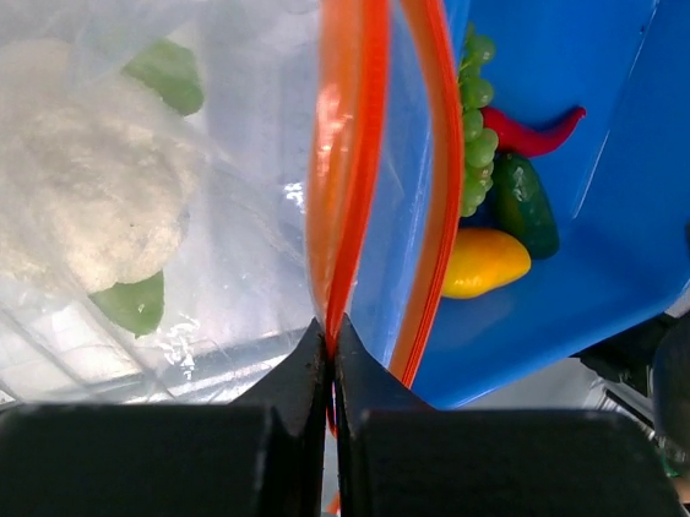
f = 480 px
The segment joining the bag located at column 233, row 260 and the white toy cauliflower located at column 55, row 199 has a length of 11.5 cm.
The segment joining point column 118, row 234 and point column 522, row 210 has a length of 30.4 cm.
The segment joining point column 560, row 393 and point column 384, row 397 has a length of 80.4 cm.
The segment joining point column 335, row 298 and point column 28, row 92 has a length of 19.4 cm.
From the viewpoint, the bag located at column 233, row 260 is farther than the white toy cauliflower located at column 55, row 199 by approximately 8.2 cm.
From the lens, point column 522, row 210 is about 39.4 cm away.
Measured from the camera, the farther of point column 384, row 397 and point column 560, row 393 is point column 560, row 393.
